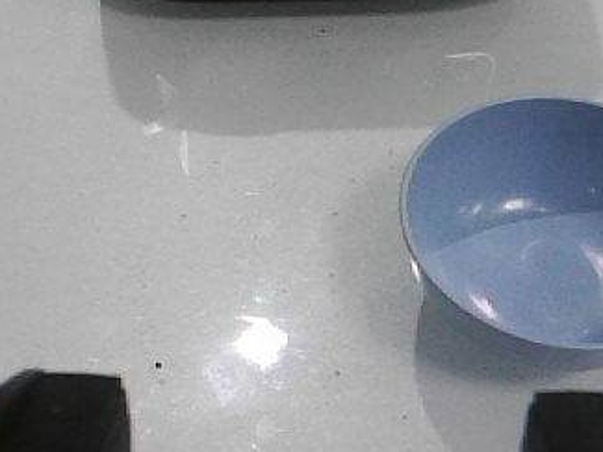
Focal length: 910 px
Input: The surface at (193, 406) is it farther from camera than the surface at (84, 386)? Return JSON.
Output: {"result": true}
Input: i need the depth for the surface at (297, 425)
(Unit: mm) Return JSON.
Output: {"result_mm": 376}
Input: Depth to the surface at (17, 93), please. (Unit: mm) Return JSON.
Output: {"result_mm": 503}
